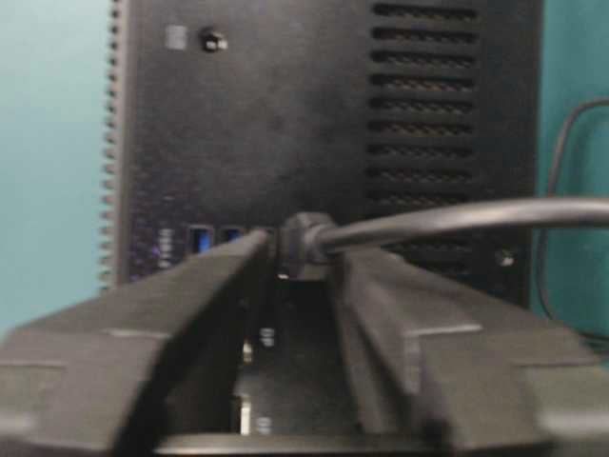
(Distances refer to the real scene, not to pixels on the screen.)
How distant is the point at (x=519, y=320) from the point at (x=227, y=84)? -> 9.2 centimetres
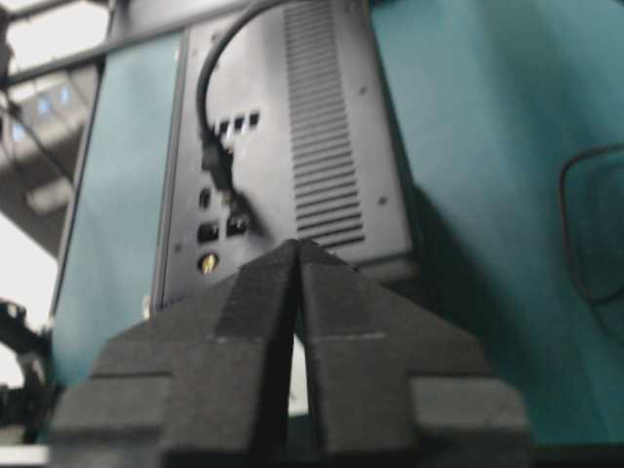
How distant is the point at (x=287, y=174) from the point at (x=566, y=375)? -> 22.7 centimetres
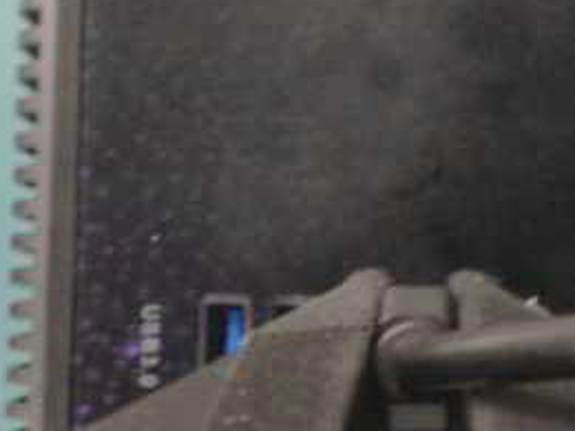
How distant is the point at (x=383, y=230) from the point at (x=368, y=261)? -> 0.4 centimetres
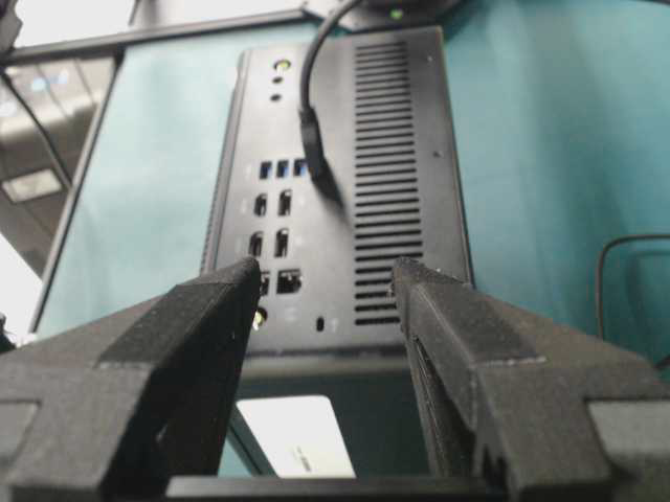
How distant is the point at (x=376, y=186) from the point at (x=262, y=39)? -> 45.9 centimetres
